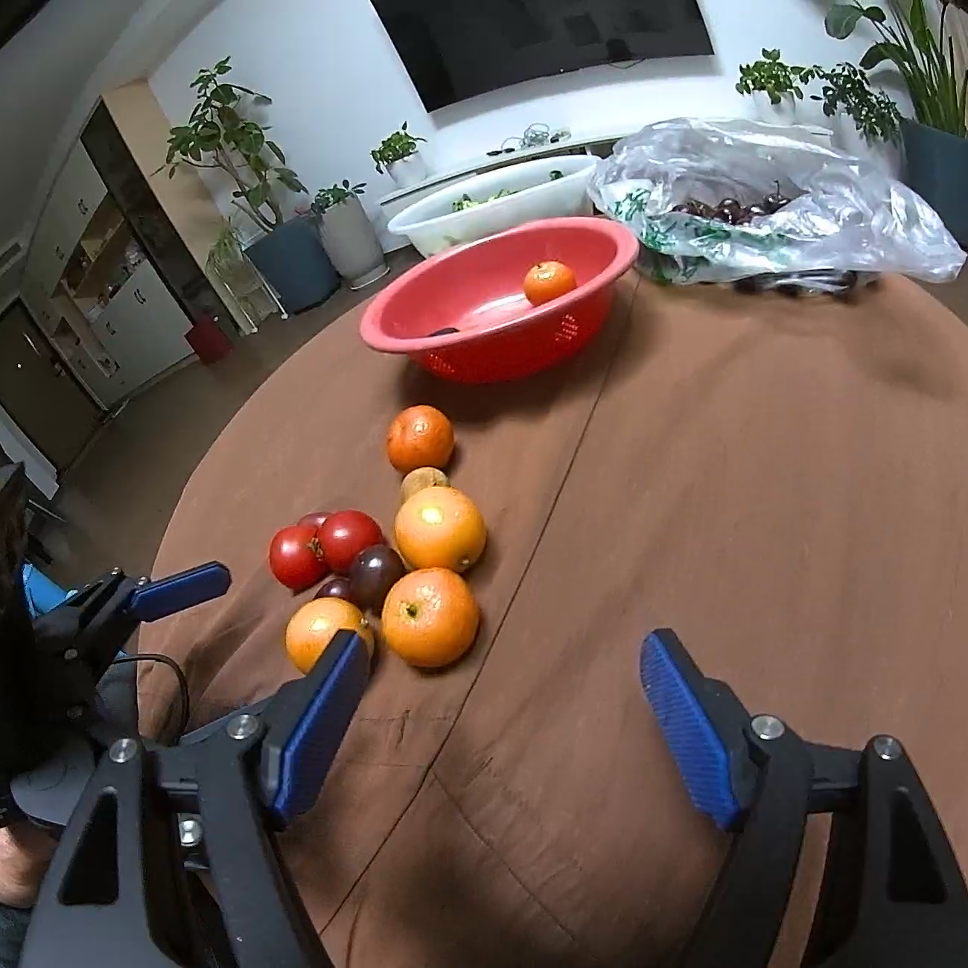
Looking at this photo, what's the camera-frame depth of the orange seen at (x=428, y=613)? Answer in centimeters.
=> roughly 15.7cm
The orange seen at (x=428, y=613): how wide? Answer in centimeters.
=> roughly 3.6cm
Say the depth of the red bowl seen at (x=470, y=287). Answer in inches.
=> roughly 13.4in
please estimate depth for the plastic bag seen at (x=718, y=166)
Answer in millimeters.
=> roughly 276mm
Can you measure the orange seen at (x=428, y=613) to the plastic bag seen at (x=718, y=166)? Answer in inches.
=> roughly 16.4in
